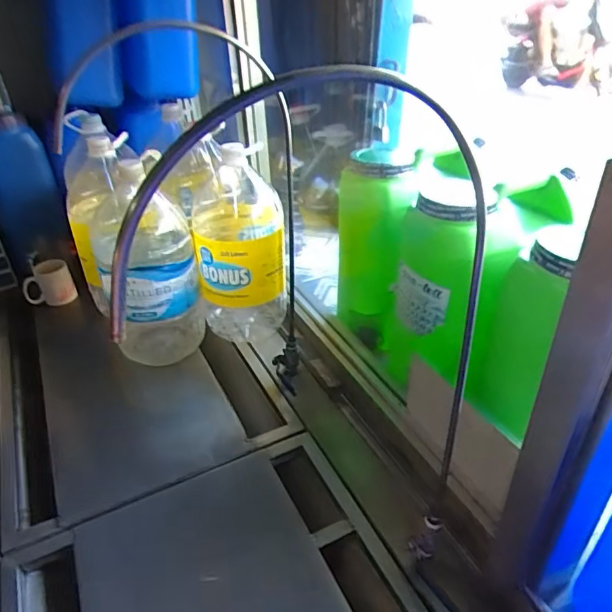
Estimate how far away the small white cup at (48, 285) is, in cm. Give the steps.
Edges: (22, 290), (77, 290)
Actual size ~ 14.1 cm
Size in pixels = 77 - 22 = 55 px
Focal length ~ 510 px
Depth = focal length * actual size / size in pixels = 510 * 14.1 / 55 = 130.7 cm
